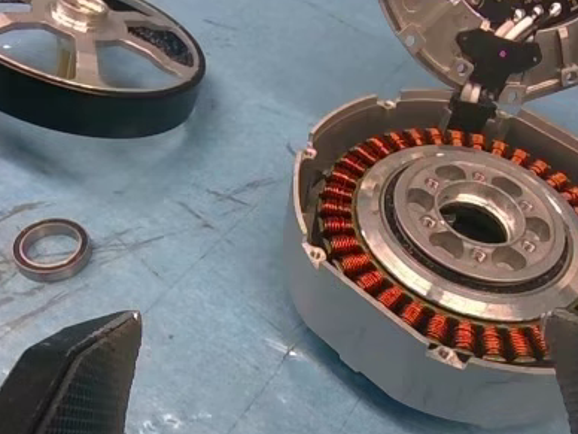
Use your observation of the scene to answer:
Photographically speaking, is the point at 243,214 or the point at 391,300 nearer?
the point at 391,300

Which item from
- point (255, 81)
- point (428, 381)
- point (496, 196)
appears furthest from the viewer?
point (255, 81)

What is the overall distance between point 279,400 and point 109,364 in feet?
0.234

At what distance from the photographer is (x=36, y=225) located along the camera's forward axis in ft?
0.560

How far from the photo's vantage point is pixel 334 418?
0.145 m

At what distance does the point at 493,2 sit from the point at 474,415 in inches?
4.62

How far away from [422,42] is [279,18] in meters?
0.121

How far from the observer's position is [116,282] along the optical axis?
167 mm

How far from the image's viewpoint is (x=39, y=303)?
15.8cm

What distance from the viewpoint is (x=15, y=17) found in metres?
0.192

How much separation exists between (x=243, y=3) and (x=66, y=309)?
0.187 metres

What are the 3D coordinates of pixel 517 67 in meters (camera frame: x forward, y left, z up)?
(0.179, -0.068, 0.044)

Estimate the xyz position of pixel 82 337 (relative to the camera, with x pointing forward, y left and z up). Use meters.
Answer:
(0.080, 0.029, -0.017)

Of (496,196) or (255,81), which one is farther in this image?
(255,81)

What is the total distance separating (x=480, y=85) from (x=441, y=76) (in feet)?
0.039

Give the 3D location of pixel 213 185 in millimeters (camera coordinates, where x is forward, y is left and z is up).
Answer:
(200, 25, 10)

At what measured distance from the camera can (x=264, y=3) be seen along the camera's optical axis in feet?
0.955

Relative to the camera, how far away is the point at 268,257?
7.09 inches

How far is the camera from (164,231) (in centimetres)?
18.3

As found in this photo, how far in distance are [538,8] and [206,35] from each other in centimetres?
14.2

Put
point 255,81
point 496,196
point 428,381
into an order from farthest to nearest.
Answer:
point 255,81 → point 496,196 → point 428,381

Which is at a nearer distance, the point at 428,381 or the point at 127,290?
the point at 428,381

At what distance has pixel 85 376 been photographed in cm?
7.5
